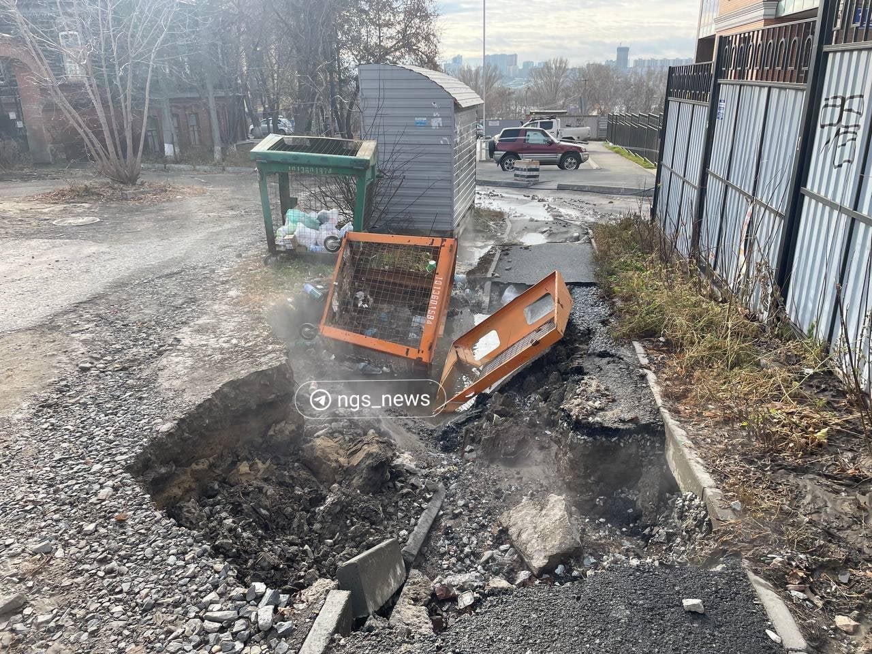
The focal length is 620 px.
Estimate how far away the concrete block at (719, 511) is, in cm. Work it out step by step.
Edge pixels: (706, 487), (721, 528)
Actual size ≈ 25.0 cm
Apparent size = sqrt((721 - 706)^2 + (528 - 487)^2) = 44 px
Depth = focal length * actual size / apparent size = 620 * 25.0 / 44 = 352.3 cm
